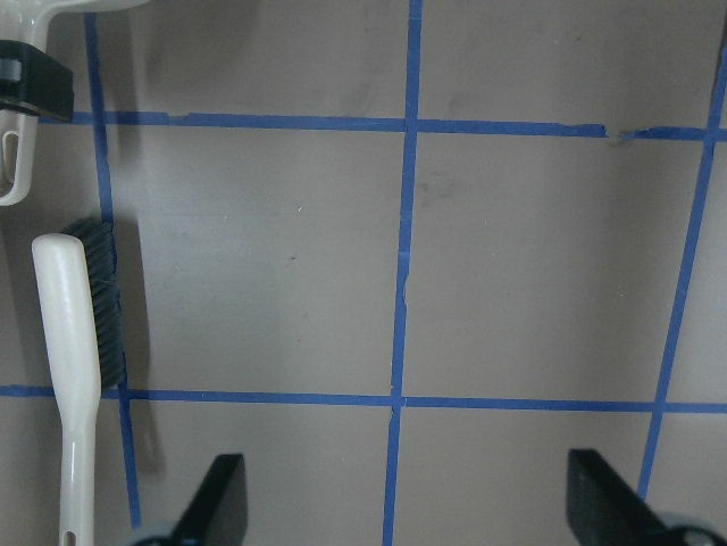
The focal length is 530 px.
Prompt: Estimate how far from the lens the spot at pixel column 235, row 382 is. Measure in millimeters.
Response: 472 mm

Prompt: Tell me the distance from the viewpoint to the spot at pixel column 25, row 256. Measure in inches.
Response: 17.4 in

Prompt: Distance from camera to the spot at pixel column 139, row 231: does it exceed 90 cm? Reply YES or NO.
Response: NO

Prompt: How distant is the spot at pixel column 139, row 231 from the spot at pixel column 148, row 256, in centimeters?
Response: 2.2 cm

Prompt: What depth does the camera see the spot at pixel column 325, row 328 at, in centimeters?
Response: 45.9 cm

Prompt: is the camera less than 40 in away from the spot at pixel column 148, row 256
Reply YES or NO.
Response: YES

